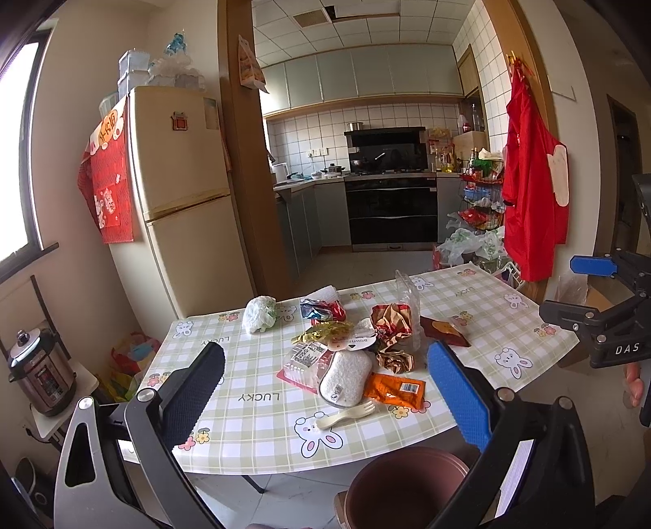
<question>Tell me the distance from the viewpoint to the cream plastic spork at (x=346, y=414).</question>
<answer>approx. 41.0 centimeters</answer>
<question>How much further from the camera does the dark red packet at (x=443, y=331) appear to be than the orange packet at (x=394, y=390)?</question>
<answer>approx. 7.3 centimeters</answer>
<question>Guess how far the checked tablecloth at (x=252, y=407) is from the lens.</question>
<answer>approx. 45.4 centimeters</answer>
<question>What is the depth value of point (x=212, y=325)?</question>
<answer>approx. 76.0 centimeters</answer>
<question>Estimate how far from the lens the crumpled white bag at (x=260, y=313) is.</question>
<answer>approx. 69.0 centimeters</answer>
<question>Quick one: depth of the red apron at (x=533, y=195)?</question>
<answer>approx. 76.6 centimeters</answer>
